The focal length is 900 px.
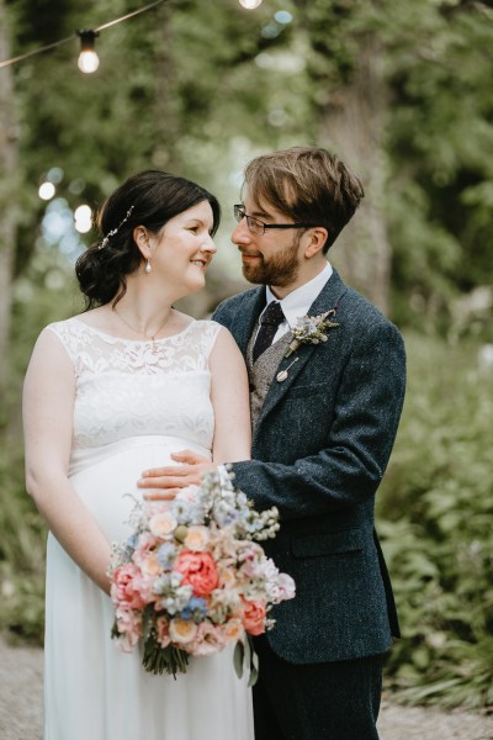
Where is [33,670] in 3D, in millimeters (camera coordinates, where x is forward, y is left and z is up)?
(5379, 1276, -1801)

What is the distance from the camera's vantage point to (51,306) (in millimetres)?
12977

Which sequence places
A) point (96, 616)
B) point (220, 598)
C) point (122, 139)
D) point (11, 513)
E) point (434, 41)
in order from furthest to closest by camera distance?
point (122, 139)
point (434, 41)
point (11, 513)
point (96, 616)
point (220, 598)

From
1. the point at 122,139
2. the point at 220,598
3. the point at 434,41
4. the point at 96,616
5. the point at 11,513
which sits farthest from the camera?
the point at 122,139

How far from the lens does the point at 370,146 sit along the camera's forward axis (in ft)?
25.1

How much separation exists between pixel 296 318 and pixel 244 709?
125 centimetres

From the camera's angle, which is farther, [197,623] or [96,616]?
[96,616]

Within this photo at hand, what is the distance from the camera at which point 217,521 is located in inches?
89.4

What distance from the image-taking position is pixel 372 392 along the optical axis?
8.90 ft

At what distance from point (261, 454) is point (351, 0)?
5.36m

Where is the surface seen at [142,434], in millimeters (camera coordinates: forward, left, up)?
(2812, 327, -203)

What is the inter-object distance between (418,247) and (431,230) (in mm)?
856

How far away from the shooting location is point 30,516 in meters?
7.16

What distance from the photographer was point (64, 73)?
11.0 meters

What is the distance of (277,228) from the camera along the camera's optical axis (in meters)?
2.98

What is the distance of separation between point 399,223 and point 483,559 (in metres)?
9.28

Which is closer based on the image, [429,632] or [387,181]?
[429,632]

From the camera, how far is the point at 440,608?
485 cm

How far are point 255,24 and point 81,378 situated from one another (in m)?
8.52

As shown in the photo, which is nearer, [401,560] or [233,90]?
[401,560]

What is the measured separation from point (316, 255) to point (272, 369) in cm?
42

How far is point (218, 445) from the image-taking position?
2.86 meters

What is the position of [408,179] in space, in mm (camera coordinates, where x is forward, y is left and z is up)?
(14359, -2597, 3051)
